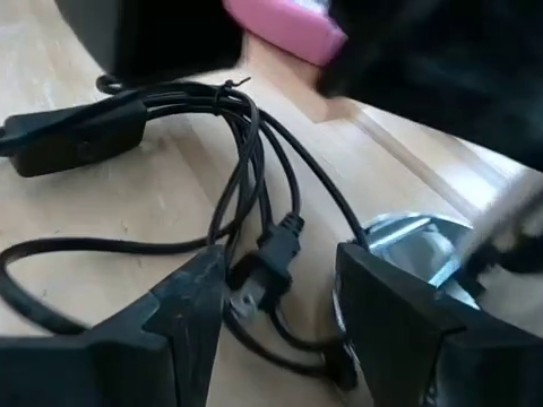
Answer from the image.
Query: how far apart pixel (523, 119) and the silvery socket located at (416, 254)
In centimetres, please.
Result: I'd say 9.9cm.
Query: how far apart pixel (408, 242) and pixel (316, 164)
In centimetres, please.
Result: I'd say 5.8cm.
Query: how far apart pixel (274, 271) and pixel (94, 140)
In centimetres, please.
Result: I'd say 10.0cm.
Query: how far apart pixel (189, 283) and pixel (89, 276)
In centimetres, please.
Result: I'd say 7.3cm.
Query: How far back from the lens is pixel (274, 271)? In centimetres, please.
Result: It's 12.6cm away.
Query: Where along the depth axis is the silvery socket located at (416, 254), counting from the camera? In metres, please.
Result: Approximately 0.160m.
